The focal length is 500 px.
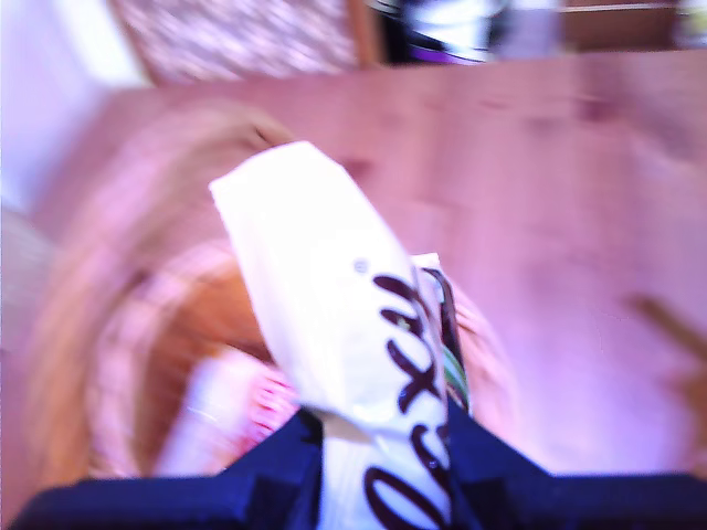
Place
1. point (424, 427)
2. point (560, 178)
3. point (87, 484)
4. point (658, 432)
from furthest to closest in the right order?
point (560, 178)
point (658, 432)
point (424, 427)
point (87, 484)

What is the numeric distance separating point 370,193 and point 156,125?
314 millimetres

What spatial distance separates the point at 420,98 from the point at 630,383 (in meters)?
0.350

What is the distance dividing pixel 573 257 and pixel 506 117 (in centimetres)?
17.6

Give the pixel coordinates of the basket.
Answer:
(99, 366)

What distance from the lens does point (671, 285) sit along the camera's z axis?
35.7 centimetres

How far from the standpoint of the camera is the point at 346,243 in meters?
0.088

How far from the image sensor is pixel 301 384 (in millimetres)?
83

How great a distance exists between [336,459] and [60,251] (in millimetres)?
529

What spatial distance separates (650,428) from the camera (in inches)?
12.10

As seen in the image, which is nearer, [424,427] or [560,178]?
[424,427]

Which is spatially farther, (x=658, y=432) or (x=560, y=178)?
(x=560, y=178)

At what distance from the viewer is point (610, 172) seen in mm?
426

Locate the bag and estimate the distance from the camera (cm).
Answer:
(331,308), 8.3 cm

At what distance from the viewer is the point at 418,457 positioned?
0.255 feet

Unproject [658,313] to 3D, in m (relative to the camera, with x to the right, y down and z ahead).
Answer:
(0.206, 0.029, 0.348)

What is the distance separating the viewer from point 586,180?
42.7 centimetres

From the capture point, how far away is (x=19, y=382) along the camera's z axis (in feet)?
1.435

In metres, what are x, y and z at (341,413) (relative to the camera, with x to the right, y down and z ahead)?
(-0.003, 0.022, 0.078)
